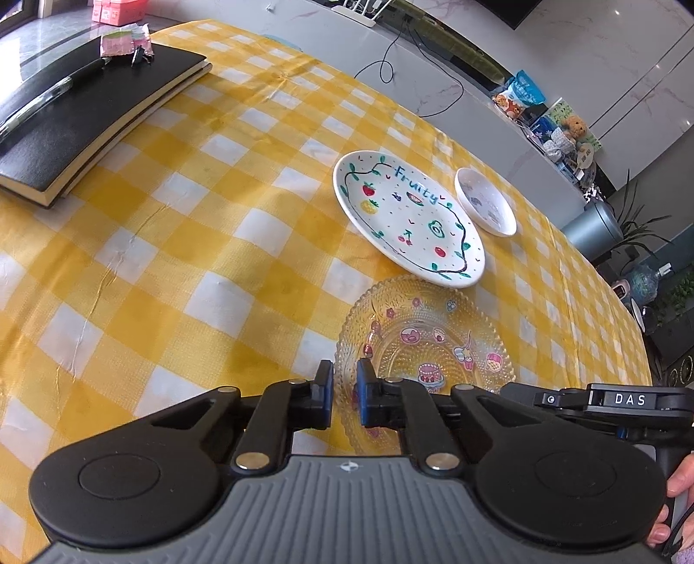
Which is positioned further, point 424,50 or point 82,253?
point 424,50

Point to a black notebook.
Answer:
(83, 117)

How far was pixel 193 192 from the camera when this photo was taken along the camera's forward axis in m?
0.18

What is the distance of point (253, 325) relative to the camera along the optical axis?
15.7 centimetres

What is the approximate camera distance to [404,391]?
0.322ft

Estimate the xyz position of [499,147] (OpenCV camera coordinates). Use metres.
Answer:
(0.702, -0.663, 1.283)

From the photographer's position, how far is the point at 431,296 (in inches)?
8.44

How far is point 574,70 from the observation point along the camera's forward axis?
1.02 metres

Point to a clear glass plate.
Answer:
(427, 343)

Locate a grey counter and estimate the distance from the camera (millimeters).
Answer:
(430, 69), 1089 millimeters

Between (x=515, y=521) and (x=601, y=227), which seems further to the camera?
(x=601, y=227)

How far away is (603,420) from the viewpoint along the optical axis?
0.469ft

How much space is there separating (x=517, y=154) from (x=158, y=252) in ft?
5.17

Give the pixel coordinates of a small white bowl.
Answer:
(486, 202)

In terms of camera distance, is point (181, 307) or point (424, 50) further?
point (424, 50)

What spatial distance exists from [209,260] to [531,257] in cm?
36.1

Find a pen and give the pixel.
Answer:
[45,99]

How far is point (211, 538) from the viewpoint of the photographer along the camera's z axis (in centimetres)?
3.6

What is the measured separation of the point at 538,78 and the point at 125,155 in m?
1.74

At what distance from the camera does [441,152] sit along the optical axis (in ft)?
1.20

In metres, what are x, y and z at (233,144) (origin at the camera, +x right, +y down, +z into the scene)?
(-0.085, -0.107, 0.211)

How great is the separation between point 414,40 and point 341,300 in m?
1.53
